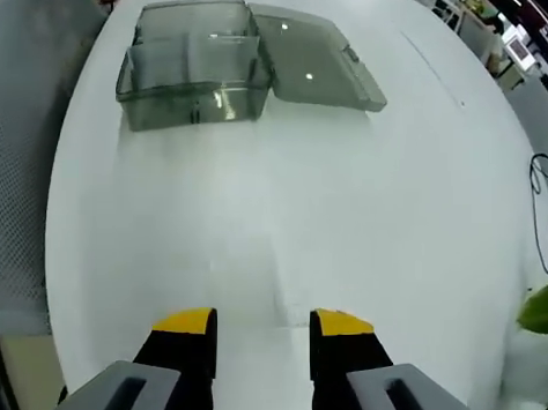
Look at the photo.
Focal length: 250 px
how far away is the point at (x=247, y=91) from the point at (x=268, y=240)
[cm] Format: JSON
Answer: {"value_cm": 10.7}
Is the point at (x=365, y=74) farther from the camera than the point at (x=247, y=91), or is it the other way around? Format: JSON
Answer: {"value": "point at (x=365, y=74)"}
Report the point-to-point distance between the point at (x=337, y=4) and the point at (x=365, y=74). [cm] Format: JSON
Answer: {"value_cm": 30.8}
